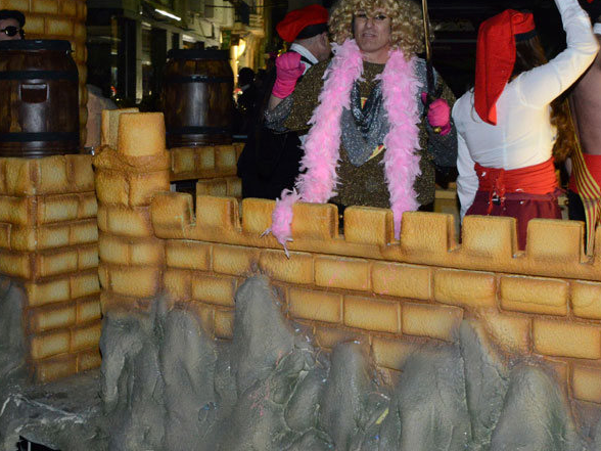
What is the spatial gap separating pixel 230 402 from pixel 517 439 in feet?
3.52

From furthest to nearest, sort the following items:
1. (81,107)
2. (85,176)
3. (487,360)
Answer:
(81,107) > (85,176) > (487,360)

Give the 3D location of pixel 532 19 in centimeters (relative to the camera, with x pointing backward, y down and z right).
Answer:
(-353, -71, 80)

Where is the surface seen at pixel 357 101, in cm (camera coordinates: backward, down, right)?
(-400, -49, 22)

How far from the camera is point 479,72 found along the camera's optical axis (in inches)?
142

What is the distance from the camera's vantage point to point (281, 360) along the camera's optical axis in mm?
3604

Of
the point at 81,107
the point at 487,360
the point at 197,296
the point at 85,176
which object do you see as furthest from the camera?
the point at 81,107

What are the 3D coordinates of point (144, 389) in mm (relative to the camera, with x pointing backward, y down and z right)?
(-3839, 615, -589)

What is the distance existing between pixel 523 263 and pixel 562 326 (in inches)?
8.5

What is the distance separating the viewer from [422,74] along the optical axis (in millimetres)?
4029

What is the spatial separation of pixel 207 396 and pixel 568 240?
1.44 metres

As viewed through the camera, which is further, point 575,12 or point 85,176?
point 85,176

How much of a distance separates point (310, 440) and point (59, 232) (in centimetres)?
166

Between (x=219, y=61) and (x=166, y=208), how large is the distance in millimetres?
1527

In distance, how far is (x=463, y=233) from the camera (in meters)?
3.28

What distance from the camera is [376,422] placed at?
134 inches

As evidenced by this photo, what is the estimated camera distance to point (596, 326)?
3.09 meters

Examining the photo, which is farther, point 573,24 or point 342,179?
point 342,179

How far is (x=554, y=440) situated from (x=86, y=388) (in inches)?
85.4

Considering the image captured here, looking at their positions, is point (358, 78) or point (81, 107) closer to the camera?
point (358, 78)

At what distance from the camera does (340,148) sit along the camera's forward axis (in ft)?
13.1

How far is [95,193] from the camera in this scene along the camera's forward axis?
4566 millimetres

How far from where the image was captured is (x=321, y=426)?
3.52 m
